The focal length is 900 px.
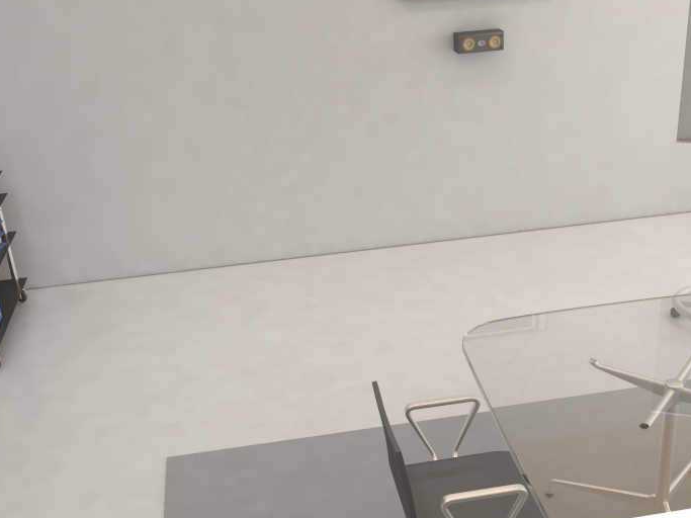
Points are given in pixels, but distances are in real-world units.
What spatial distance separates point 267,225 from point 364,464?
2.40m

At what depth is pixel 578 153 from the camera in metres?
6.16

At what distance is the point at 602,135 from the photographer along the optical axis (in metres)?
6.13

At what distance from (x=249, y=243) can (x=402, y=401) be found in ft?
6.61

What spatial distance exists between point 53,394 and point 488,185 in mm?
3131

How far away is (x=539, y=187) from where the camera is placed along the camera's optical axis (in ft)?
20.4

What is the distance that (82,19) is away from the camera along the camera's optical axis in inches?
210

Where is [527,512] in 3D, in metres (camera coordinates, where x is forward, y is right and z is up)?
(3.03, 0.62, -0.86)

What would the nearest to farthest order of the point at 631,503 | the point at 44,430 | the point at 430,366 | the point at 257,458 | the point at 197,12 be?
the point at 631,503, the point at 257,458, the point at 44,430, the point at 430,366, the point at 197,12

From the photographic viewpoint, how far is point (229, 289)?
576 cm

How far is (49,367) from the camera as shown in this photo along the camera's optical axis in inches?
197

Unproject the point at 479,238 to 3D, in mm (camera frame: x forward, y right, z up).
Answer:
(6269, 936, 145)

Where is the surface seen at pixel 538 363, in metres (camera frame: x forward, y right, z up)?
(3.34, 0.72, -0.39)

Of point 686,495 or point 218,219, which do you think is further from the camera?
point 218,219

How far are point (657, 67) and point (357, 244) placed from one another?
234 centimetres

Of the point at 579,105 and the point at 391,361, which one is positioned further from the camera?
the point at 579,105

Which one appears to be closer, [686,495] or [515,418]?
[686,495]

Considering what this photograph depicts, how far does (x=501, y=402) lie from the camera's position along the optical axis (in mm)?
3121

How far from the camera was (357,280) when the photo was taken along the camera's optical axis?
18.9 feet

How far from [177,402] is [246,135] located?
1.93 m

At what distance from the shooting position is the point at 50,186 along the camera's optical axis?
18.7 ft

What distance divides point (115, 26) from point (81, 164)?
892 mm

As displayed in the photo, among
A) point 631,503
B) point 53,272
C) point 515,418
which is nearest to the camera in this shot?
point 631,503
